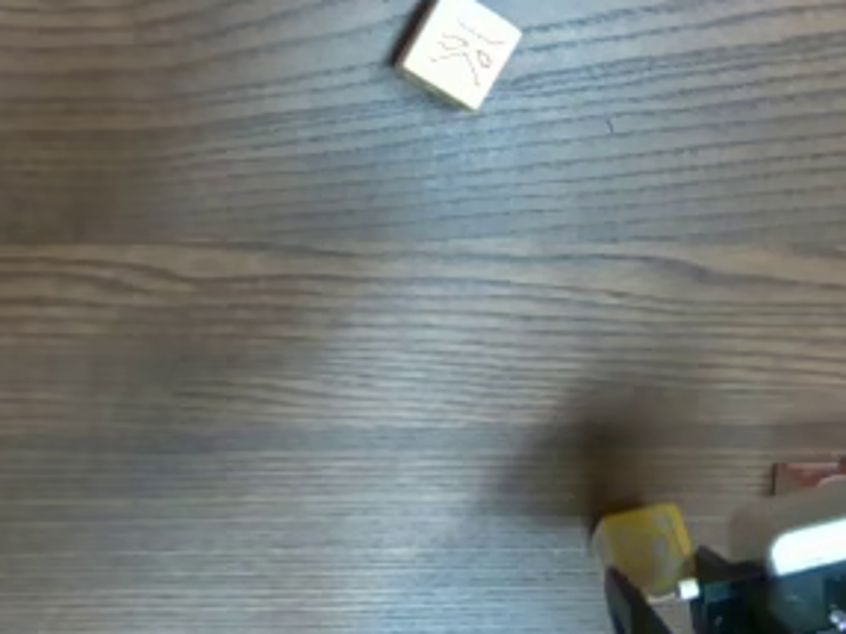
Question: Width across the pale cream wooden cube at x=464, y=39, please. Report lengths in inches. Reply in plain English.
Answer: Measured across, the pale cream wooden cube at x=464, y=39 comes to 1.1 inches.

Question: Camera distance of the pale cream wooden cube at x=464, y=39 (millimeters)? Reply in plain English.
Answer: The pale cream wooden cube at x=464, y=39 appears at a camera distance of 315 millimeters.

